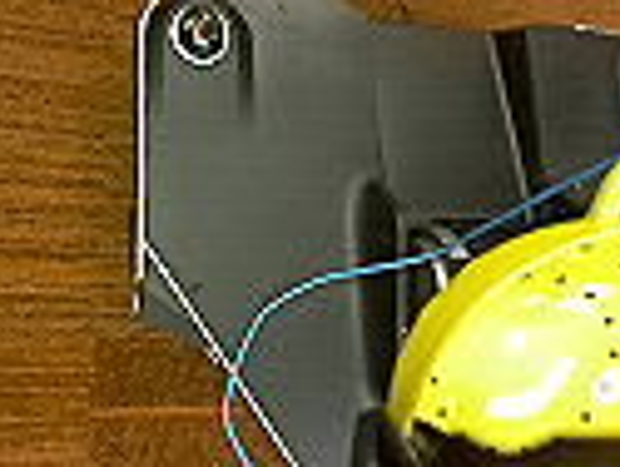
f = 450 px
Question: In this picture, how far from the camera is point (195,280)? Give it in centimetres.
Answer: 40.2 centimeters

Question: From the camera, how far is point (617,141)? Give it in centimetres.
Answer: 53.0 centimeters

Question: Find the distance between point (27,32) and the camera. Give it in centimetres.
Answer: 51.7 centimeters

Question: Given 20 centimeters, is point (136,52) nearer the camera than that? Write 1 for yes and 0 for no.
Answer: 0

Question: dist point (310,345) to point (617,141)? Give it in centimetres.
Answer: 43.5 centimeters

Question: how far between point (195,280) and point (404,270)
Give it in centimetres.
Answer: 18.6 centimeters

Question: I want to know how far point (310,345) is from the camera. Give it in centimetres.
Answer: 40.7 centimeters

